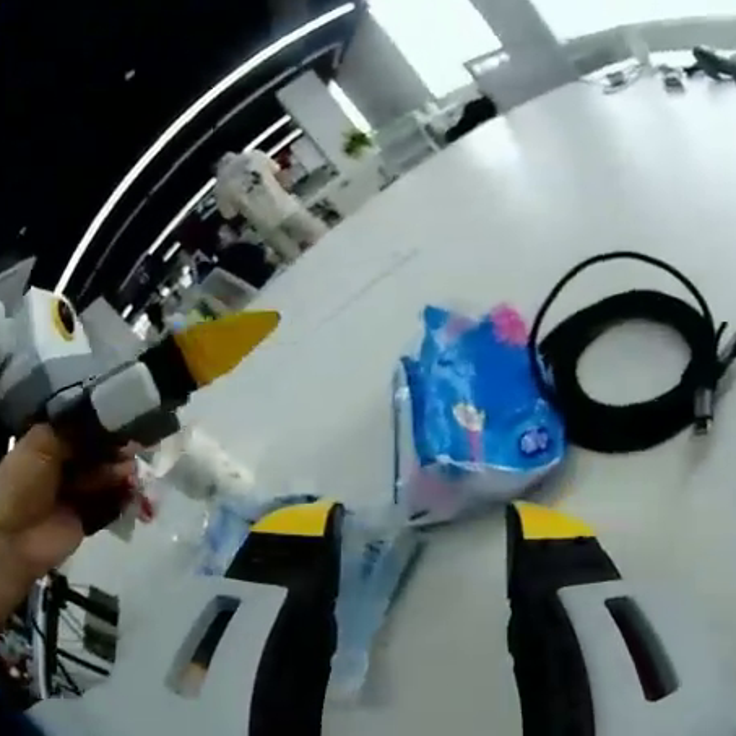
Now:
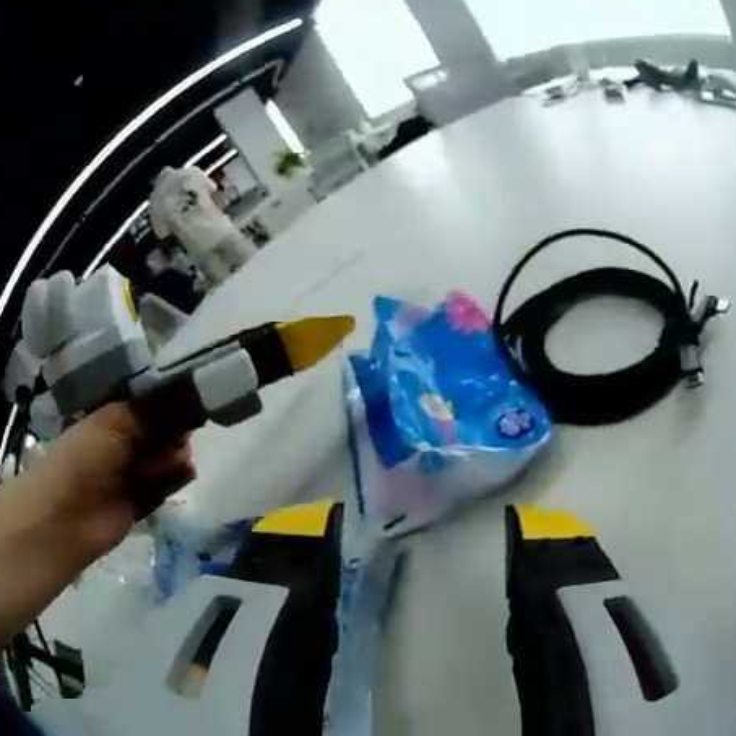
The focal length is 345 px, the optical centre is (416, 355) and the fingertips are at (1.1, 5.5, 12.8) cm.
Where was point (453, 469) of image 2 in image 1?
[470, 480]
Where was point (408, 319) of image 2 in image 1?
[456, 328]
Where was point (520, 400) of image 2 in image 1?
[542, 419]
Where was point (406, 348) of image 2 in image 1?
[452, 357]
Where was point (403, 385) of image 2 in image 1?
[441, 395]
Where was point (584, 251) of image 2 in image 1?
[622, 273]
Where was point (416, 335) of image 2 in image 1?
[463, 343]
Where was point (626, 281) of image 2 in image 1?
[661, 306]
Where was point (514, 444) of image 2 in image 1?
[527, 464]
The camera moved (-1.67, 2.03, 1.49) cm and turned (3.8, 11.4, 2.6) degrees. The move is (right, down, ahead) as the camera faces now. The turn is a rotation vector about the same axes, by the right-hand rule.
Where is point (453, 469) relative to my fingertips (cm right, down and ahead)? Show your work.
In image 1: (470, 480)
Lens distortion: small
Corrected for the turn = (470, 480) rotated by (-3.8, -11.4, -2.6) degrees = (408, 504)
Shift in x = 408 - 453 = -45 px
Pixels from centre = 408 - 416 = -8 px
Depth = (focal length × move right - pixels from centre × move ahead) / shift = (345 × (-1.67) - (-8) × 1.49) / (-45) = (-576.15 - (-11.92)) / (-45) = -564.23 / (-45) = 12.5 cm
Right of the camera ≈ 1.4 cm
Down from the camera ≈ 4.3 cm
From the fingertips = (right, down, depth) - fingertips = (1.4, 4.3, 12.5) - (1.1, 5.5, 12.8) = (0.3, -1.2, -0.3) cm
Is that point where the fingertips would close? maybe
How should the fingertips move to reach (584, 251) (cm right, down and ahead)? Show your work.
In image 1: (622, 273)
Lens distortion: too large to triangulate
Estimated depth ≈ 22.1 cm
Right of the camera ≈ 12.2 cm
Down from the camera ≈ -7.6 cm
From the fingertips = (right, down, depth) - fingertips = (12.2, -7.6, 22.1) - (1.1, 5.5, 12.8) = (11.1, -13.1, 9.3) cm
Is that point where the fingertips would close? no
